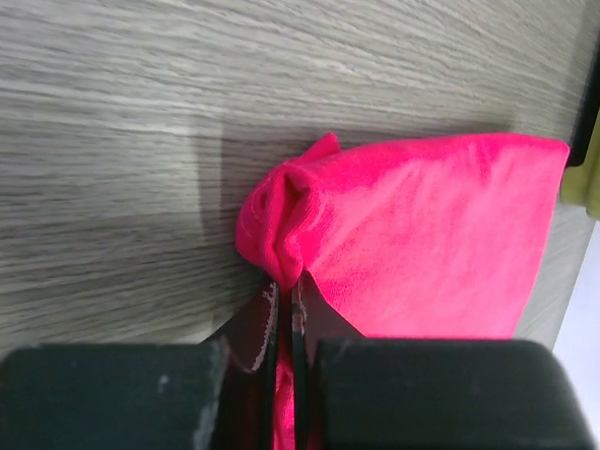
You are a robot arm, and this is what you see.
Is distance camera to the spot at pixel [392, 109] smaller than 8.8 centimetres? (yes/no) no
